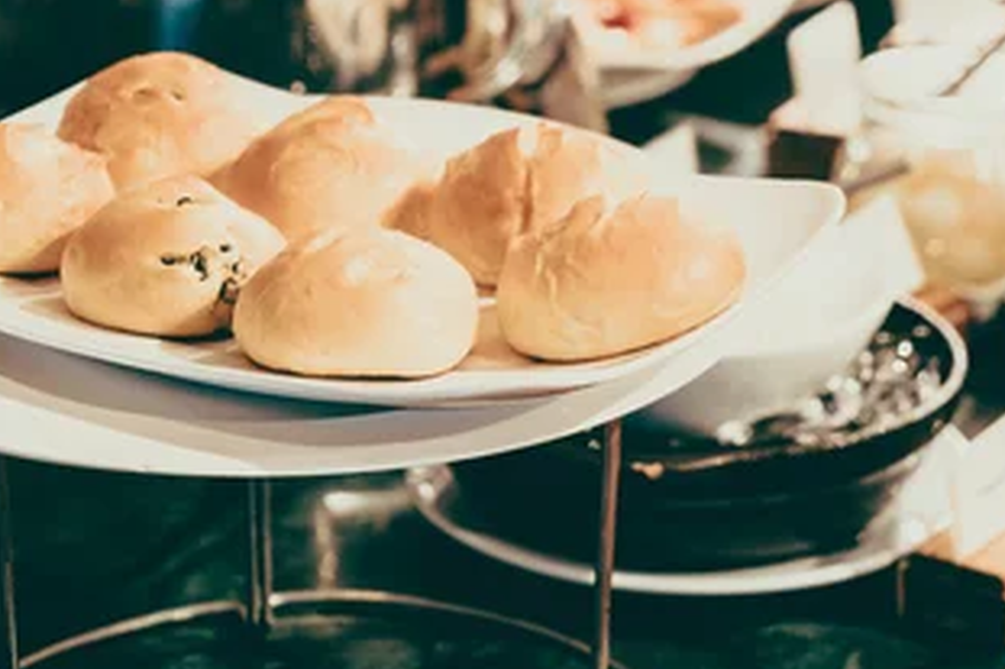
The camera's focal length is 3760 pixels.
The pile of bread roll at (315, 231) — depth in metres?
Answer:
1.33
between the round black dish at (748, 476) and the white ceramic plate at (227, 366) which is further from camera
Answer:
round black dish
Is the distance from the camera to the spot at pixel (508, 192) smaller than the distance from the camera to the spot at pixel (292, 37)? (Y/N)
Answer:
Y
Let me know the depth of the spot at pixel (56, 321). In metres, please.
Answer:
1.25
